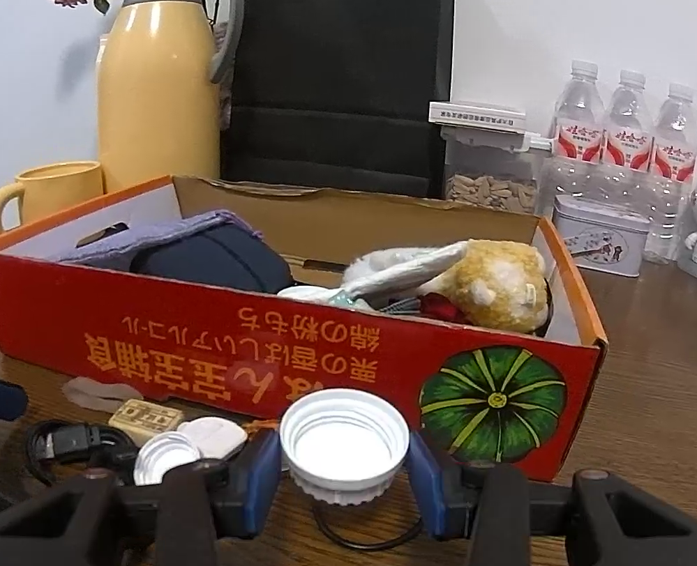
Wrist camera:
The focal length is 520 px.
Prompt: Camera-to-spot at pixel (165, 37) range?
Response: That's 0.469 m.

Prompt: Estimate how far from the lens the spot at pixel (183, 131) is.
Response: Close to 0.508 m.

Prompt: Which is the more faraway one, the spot at pixel (647, 148) or the spot at pixel (127, 423)?
Response: The spot at pixel (647, 148) is further away.

Prompt: How far does the camera sit from the spot at pixel (338, 358)?
Response: Looks like 0.208 m.

Prompt: Depth to the spot at pixel (459, 139), please.
Response: That's 0.514 m.

